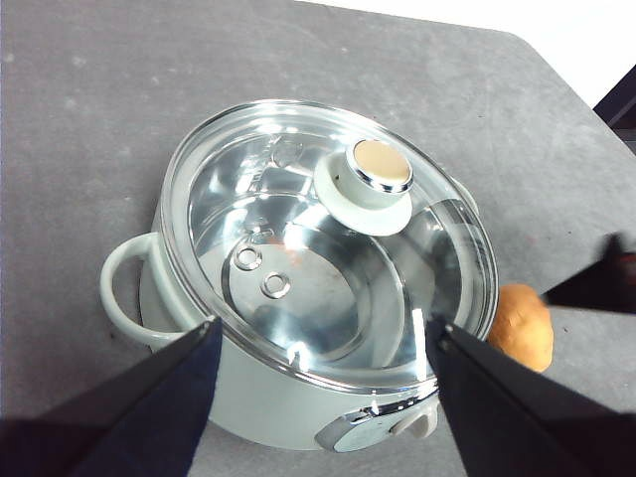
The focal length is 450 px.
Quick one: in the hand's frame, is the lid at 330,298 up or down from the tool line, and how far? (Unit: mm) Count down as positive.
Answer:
+127
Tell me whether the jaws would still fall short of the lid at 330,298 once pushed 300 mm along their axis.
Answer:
No.
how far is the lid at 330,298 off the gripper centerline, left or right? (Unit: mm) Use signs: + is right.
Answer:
+4
